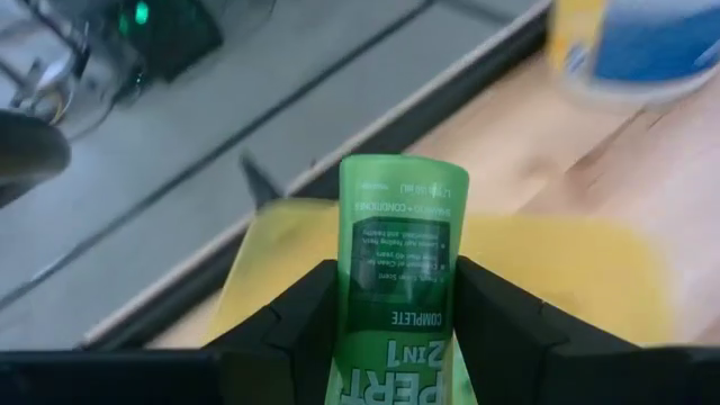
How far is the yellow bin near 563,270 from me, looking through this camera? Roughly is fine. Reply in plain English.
I'd say 0.2 meters.
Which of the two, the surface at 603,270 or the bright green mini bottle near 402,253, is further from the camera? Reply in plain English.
The surface at 603,270 is deeper.
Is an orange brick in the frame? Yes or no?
no
